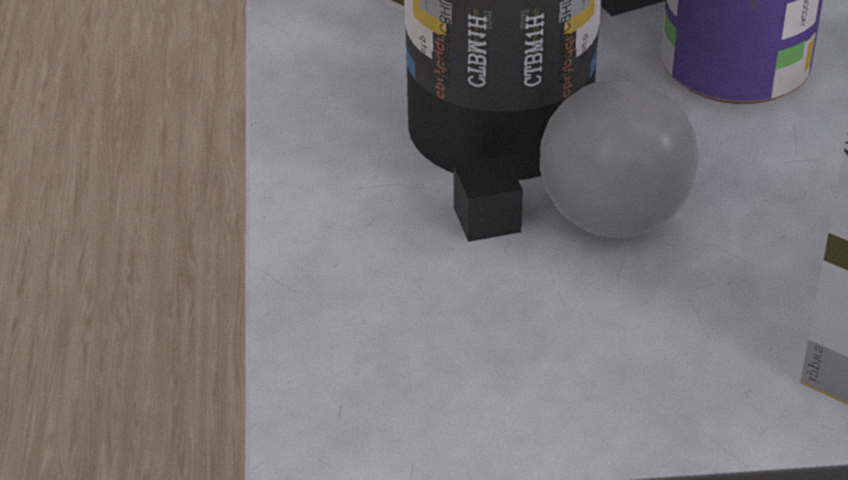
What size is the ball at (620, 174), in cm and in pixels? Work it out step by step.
Actual span ≈ 6.7 cm
Edge pixels: (620, 79), (620, 237)
Span in the image = 237 − 79 = 158 px
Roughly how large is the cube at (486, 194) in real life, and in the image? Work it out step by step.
Actual span ≈ 3.4 cm
Edge pixels: (481, 160), (494, 236)
Span in the image = √((494 − 481)² + (236 − 160)²) = 77 px
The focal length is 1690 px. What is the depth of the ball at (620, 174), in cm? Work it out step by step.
Distance = focal length × actual span / span in the image = 1690 × 6.7 / 158 = 71.7 cm
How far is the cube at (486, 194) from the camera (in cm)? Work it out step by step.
Distance = focal length × actual span / span in the image = 1690 × 3.4 / 77 = 74.6 cm
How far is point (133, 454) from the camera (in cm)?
185.3
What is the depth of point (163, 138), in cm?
228.1
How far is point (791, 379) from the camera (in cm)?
67.6
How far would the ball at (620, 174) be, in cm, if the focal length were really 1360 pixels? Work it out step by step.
Distance = focal length × actual span / span in the image = 1360 × 6.7 / 158 = 57.7 cm
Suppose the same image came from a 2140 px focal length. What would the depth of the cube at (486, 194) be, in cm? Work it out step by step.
Distance = focal length × actual span / span in the image = 2140 × 3.4 / 77 = 94.5 cm
